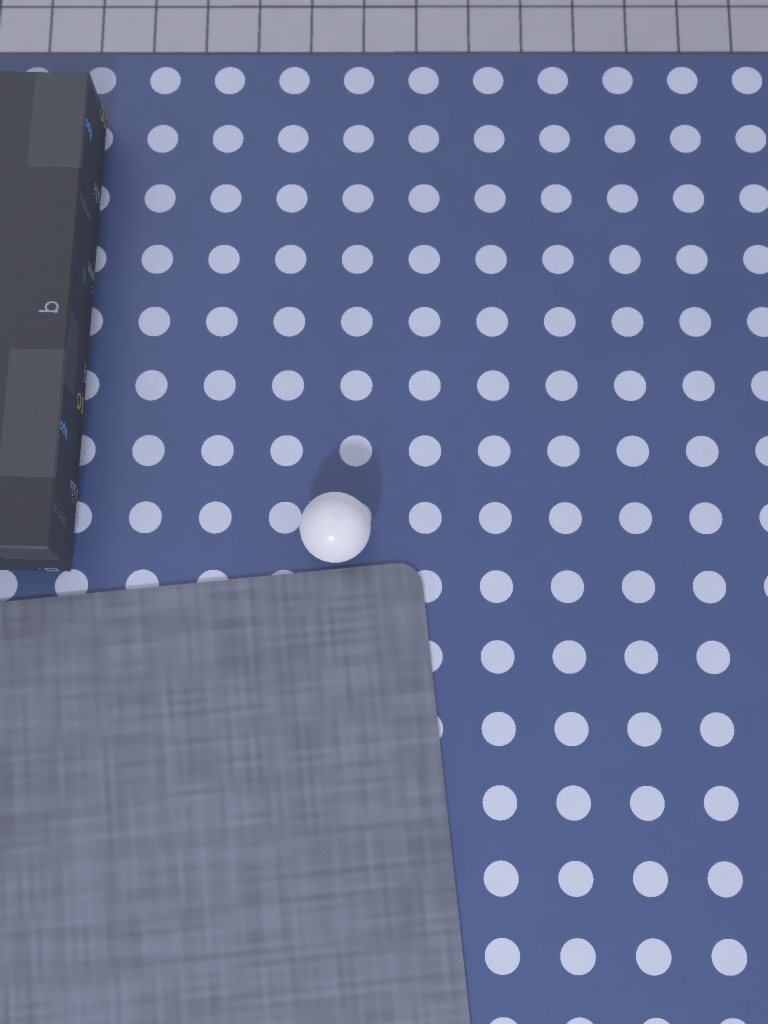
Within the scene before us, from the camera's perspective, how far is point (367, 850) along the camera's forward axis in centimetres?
51.0

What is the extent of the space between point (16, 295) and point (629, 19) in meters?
0.95

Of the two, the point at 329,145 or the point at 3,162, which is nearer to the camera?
the point at 3,162

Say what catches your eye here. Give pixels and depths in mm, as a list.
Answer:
- ball [335, 527]: 516 mm

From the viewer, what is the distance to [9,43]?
1329mm

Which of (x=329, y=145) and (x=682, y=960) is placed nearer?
(x=682, y=960)

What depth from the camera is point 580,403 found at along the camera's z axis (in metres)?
0.55

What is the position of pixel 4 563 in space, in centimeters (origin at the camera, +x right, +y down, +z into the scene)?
(-13.4, 1.8, 52.7)

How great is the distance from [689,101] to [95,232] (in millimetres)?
236

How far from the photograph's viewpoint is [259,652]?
0.53m

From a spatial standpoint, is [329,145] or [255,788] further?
[329,145]

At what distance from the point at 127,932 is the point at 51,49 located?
3.327 feet

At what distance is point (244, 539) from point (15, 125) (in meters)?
0.17

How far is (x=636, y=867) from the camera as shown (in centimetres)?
51.0

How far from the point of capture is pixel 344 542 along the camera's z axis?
0.52m

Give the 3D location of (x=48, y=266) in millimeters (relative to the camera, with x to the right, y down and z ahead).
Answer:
(-119, -87, 530)

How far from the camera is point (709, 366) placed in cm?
55.6

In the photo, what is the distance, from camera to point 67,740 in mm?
521
